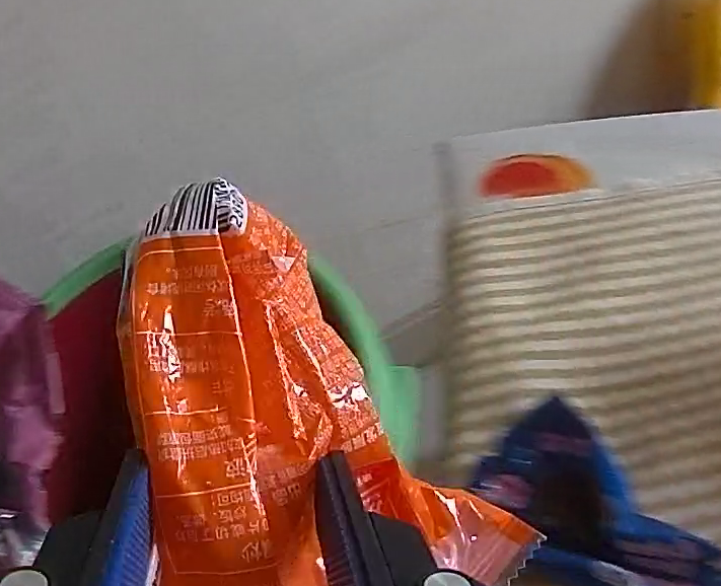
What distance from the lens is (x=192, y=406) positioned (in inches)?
4.45

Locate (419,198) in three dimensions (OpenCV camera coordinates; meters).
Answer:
(0.062, -0.097, 0.639)

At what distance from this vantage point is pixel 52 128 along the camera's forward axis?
1.395 ft

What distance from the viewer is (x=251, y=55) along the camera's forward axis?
18.20 inches

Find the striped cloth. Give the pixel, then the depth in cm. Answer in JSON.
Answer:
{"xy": [692, 345], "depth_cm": 27.1}

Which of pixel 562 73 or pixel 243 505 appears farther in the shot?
pixel 562 73

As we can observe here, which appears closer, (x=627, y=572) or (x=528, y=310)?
(x=627, y=572)

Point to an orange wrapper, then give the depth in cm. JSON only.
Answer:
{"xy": [235, 426], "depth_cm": 11.4}

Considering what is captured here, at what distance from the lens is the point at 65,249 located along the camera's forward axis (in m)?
0.502

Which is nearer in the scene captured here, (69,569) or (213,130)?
(69,569)

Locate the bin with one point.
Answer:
[367, 345]

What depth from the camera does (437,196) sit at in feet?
2.126

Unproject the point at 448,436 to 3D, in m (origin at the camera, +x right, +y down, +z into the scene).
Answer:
(0.040, 0.063, 0.271)

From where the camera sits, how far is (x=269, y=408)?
0.117 meters

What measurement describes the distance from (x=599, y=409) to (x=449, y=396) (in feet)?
0.230

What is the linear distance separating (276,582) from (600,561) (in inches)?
5.50

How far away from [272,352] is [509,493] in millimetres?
144

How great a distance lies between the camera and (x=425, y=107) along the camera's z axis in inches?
22.35

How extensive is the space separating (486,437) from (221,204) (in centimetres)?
17.5

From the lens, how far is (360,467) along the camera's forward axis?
123 mm
